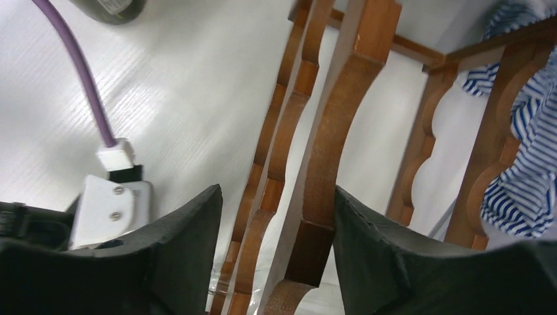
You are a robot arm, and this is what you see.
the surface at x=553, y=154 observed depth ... 40.9 cm
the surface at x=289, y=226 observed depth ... 13.5 cm
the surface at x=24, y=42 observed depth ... 31.7 cm
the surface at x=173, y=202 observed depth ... 35.9 cm
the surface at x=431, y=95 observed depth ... 38.4 cm
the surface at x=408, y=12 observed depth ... 39.1 cm
